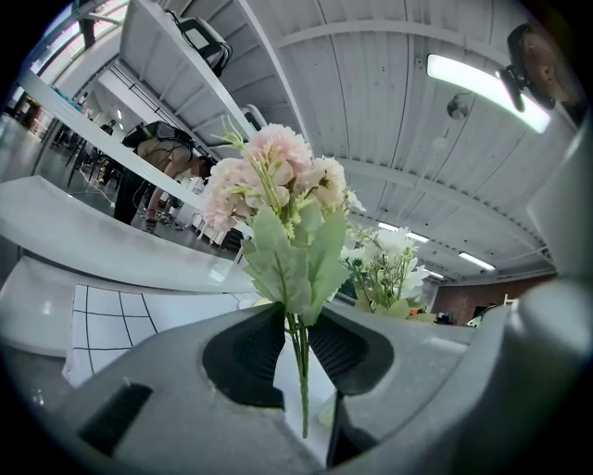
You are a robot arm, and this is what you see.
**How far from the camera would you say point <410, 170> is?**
Around 170.6 cm.

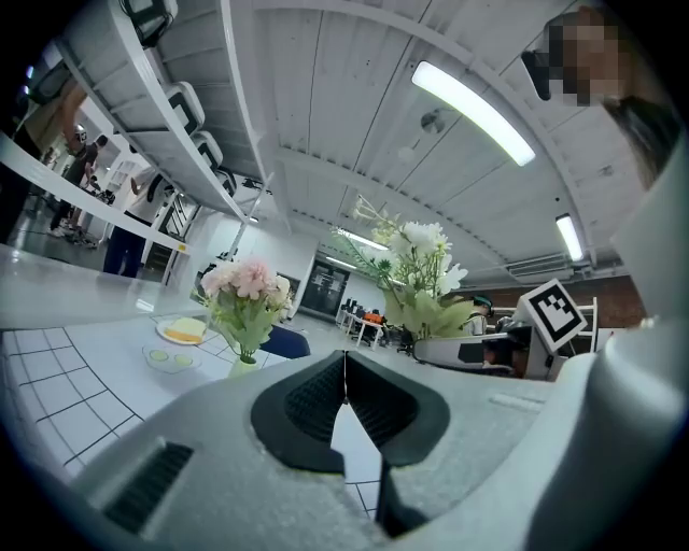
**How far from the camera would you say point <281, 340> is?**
Around 70.3 cm.

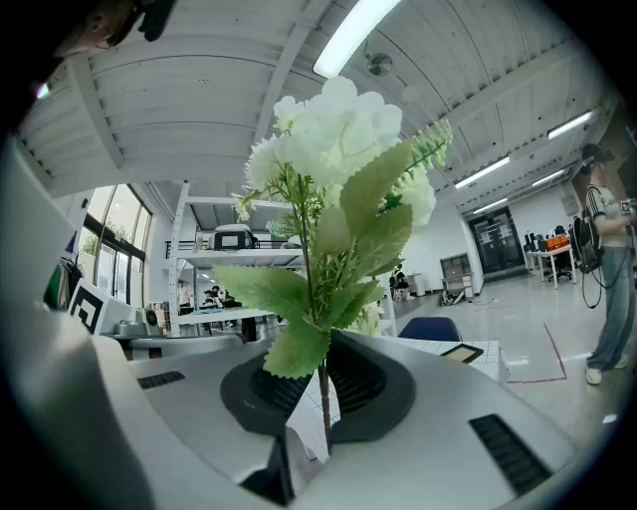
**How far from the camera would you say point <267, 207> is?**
Around 126.4 cm.

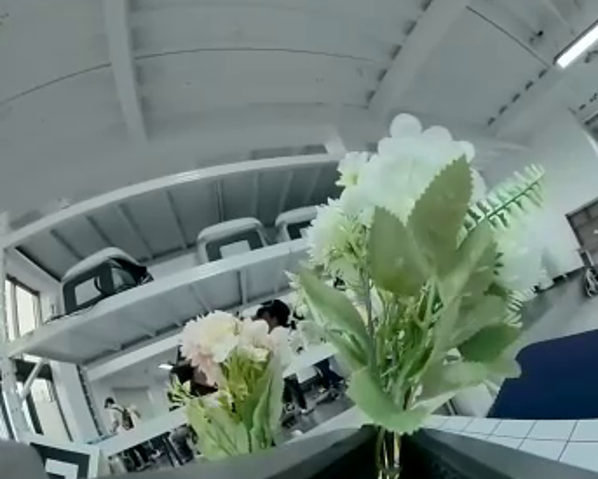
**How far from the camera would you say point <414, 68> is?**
Around 186.4 cm.

